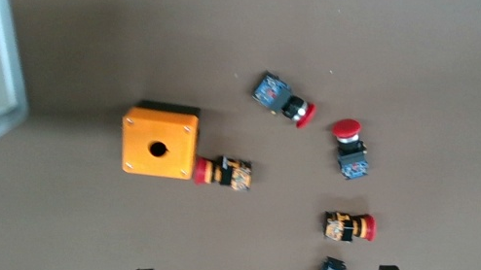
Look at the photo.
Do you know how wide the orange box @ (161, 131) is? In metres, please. 0.083m
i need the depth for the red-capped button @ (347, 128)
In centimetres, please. 49.4cm
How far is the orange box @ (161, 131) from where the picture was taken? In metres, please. 0.434m
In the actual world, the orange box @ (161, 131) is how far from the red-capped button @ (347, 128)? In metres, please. 0.230m
